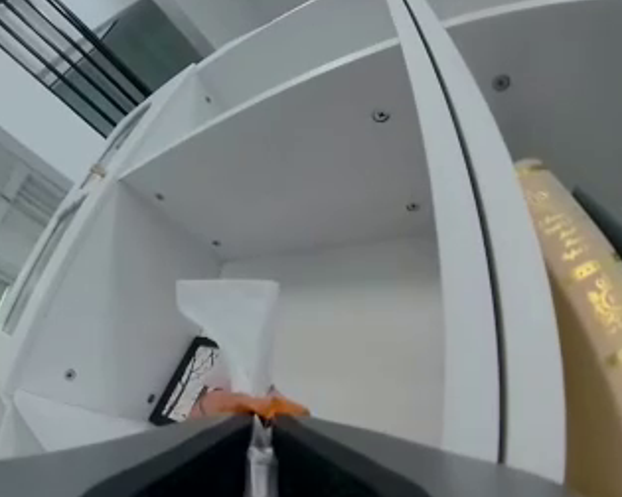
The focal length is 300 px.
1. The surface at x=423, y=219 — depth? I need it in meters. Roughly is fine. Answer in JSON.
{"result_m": 0.35}
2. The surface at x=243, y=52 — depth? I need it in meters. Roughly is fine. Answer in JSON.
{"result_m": 0.48}
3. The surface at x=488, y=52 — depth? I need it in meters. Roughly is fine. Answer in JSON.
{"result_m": 0.18}
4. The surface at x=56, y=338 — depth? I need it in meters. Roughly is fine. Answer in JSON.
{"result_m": 0.26}
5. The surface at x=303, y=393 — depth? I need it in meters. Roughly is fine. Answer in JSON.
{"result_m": 0.32}
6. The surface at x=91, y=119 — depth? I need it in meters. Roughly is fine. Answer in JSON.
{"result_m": 1.86}
